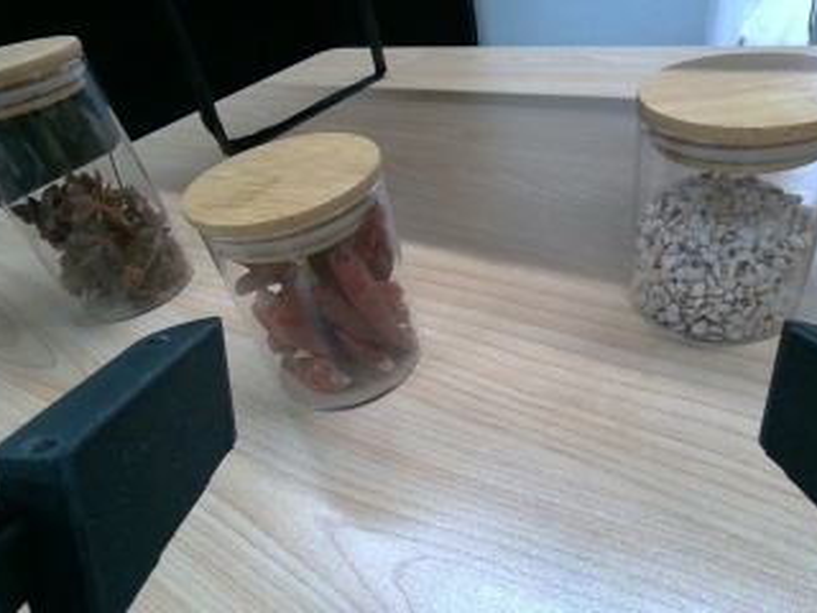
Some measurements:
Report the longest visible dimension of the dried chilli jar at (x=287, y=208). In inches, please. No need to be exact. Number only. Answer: 4
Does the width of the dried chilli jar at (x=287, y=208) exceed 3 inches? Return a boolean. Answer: false
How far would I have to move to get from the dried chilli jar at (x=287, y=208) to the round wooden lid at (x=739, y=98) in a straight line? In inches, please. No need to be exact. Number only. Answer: 6
